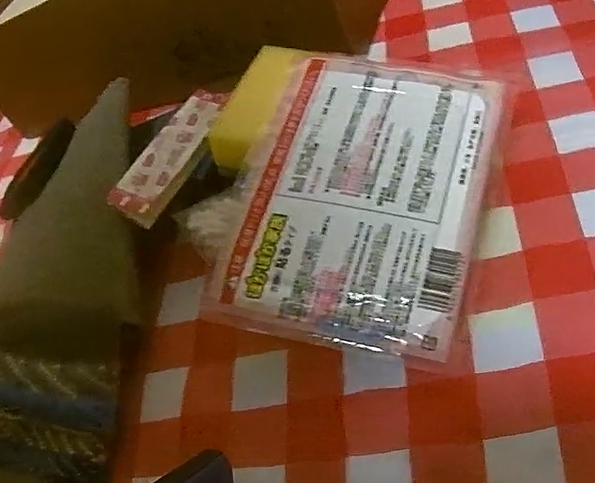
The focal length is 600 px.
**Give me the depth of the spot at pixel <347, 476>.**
Roughly 0.223 m.

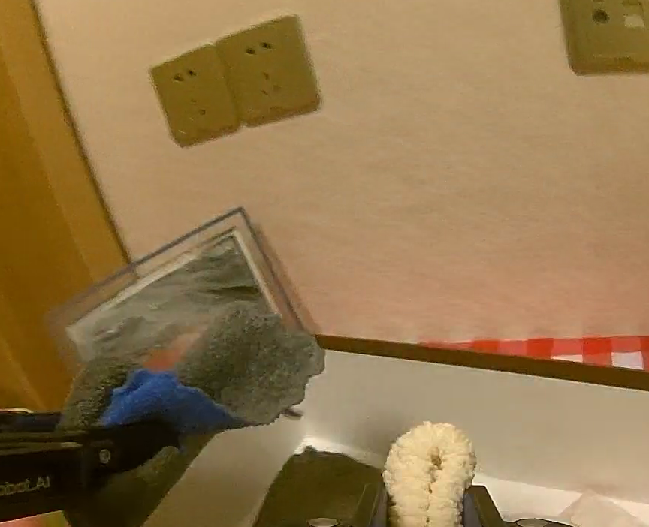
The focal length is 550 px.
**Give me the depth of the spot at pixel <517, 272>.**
Roughly 0.493 m.

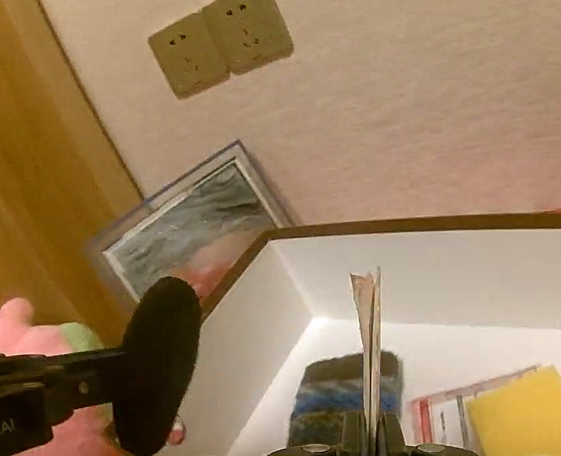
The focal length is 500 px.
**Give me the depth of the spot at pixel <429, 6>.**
Roughly 0.460 m.

